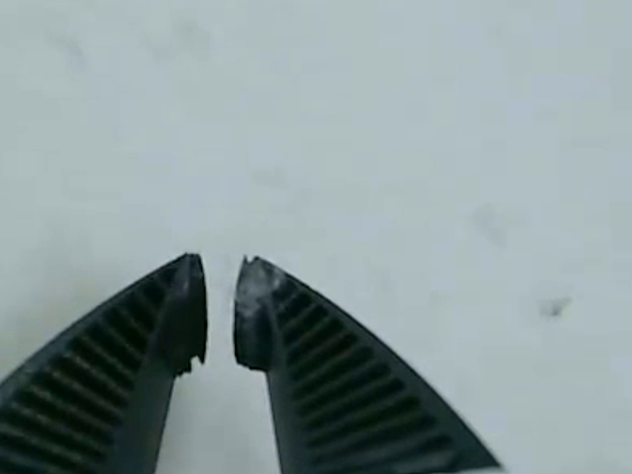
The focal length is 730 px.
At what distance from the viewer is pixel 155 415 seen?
11.3cm

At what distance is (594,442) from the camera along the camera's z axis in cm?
15.4

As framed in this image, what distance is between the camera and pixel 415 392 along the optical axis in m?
0.10

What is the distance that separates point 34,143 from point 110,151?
1.4 centimetres

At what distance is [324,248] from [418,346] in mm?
27

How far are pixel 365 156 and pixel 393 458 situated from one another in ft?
0.23

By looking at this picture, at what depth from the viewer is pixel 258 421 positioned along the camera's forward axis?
0.14 metres

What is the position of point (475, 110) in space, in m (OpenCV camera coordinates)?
(0.033, -0.027, 0.157)

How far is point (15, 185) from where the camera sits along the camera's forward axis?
132 millimetres

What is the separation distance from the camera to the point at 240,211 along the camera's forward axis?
0.467 feet

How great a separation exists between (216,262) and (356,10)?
0.201 ft

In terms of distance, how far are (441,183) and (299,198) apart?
3.0cm

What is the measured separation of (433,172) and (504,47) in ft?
0.11

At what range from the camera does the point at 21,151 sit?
133mm

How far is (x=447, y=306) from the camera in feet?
0.49

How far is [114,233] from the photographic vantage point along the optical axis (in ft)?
0.45

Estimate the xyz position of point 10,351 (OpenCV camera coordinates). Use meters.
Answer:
(-0.055, 0.021, 0.128)

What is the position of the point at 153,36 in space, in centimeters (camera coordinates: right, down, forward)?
(-3.2, -4.0, 14.2)
